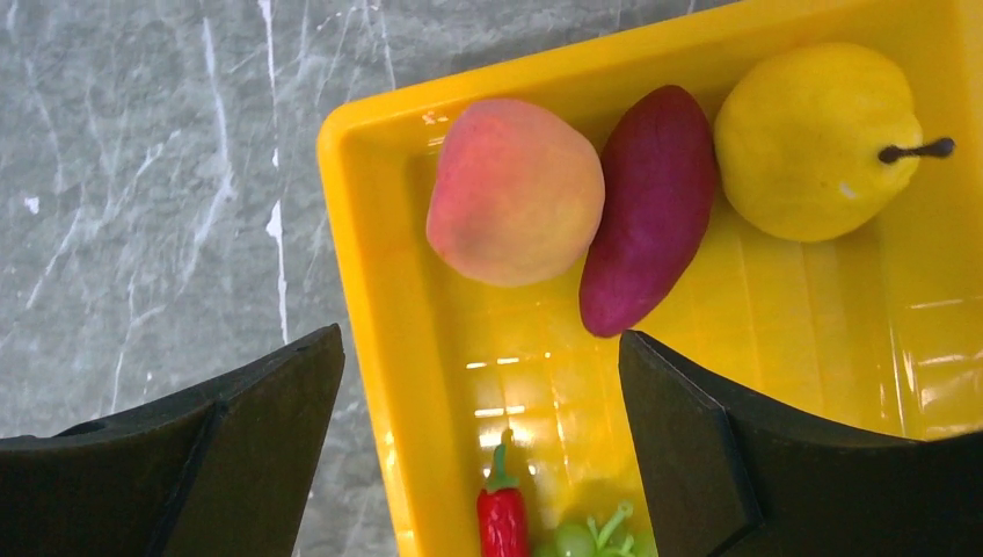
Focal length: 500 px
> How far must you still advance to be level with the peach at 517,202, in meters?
0.054 m.
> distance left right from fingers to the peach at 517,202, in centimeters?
Right 1.2 cm.
